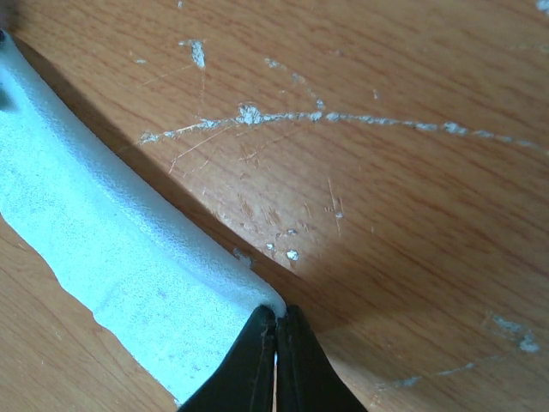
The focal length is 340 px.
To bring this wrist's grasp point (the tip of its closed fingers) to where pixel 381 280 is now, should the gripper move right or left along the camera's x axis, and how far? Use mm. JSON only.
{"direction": "right", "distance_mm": 25}

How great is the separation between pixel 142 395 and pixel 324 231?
0.104 m

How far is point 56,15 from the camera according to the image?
0.329 ft

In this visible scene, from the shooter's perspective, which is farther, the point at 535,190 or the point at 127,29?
the point at 127,29

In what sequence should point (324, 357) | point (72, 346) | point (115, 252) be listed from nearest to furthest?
point (324, 357), point (115, 252), point (72, 346)

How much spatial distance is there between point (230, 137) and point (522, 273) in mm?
75

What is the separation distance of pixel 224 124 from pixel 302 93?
0.074ft

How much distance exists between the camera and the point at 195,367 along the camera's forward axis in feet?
0.375

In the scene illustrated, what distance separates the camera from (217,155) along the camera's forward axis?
0.092 metres

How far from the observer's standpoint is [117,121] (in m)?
0.101

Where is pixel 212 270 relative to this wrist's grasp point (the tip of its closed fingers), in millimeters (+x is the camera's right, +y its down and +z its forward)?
(-19, -13, 2)

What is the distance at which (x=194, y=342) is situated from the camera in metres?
0.111

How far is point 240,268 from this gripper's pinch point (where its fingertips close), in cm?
1.8

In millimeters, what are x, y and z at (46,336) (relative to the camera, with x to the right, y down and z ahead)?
(-100, 58, 146)

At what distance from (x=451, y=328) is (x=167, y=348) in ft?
0.297

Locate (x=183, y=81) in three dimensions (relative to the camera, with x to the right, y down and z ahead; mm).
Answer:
(-25, -33, 90)

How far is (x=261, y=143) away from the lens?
0.086 m

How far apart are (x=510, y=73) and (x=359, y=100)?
0.094 ft

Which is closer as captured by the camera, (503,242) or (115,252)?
(503,242)

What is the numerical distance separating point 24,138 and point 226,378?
0.112 meters

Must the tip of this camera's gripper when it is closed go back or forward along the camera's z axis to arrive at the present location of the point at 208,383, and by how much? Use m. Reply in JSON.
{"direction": "back", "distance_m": 0.040}

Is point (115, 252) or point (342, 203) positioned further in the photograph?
point (115, 252)

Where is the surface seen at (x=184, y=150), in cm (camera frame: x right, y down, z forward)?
(-2.5, -1.5, 9.5)

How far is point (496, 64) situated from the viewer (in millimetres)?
64

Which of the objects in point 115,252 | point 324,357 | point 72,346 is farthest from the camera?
point 72,346

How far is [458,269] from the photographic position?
76mm

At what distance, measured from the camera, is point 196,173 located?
96 mm
